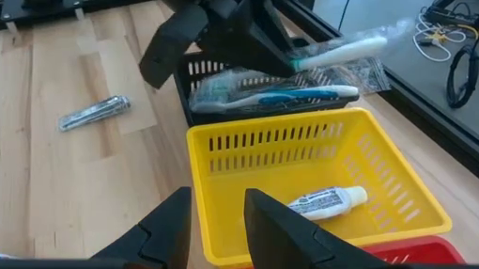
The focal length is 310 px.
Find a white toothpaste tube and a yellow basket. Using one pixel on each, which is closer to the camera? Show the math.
White toothpaste tube: pixel (327, 202), depth ~ 23.3 cm
Yellow basket: pixel (294, 154), depth ~ 27.6 cm
Compare the depths: 23.3 < 27.6
Closer to the camera: white toothpaste tube
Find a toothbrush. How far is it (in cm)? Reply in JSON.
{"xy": [335, 91], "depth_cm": 26.8}
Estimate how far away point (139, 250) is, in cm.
6.2
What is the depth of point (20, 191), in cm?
27.8
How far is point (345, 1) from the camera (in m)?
2.34
